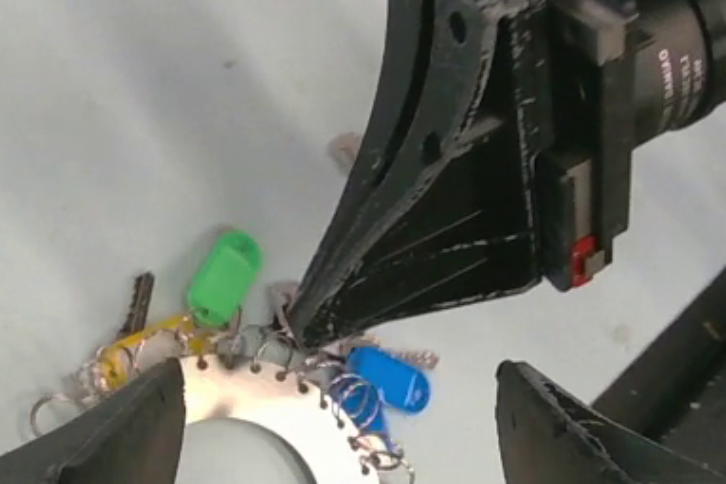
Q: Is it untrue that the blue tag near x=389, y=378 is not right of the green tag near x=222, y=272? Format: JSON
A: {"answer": "yes"}
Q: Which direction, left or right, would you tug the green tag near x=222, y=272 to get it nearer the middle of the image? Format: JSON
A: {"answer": "right"}
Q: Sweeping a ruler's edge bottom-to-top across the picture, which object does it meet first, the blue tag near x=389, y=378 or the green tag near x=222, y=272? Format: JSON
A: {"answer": "the blue tag"}
